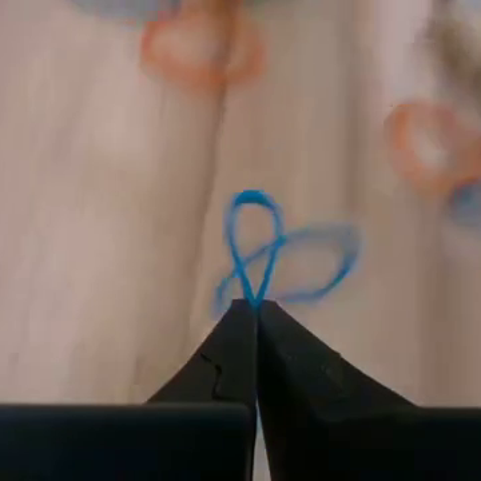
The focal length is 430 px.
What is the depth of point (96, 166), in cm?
19.5
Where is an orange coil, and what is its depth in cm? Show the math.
Location: (433, 182)
Opposite edges: (390, 114), (473, 181)
Size in pixels = sqrt((473 - 390)^2 + (181 - 114)^2) = 107 px
Actual size: about 6.3 cm
Distance from the camera = focal length * actual size / size in pixels = 430 * 6.3 / 107 = 25.3 cm
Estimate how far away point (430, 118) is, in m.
0.263
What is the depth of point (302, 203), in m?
0.217
